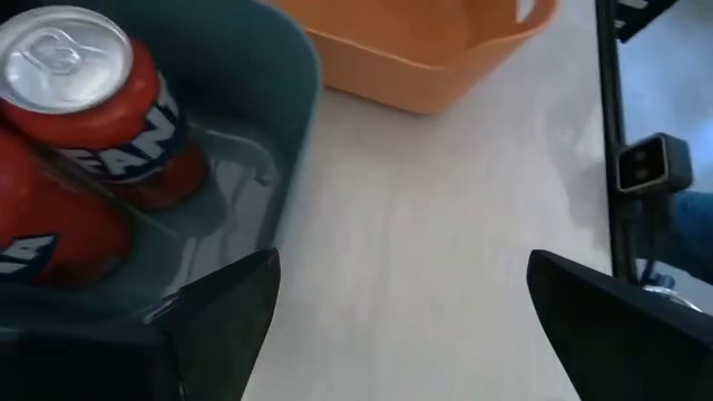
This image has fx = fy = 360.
**Question:** When packing items in order from the camera's right side to its left side, would the gripper be packed after the red soda can at [85, 94]?
**Answer:** no

**Question:** Which direction in the picture, right or left, would the silver can at [65, 48] travel if it were pushed directly toward the gripper?
**Answer:** right

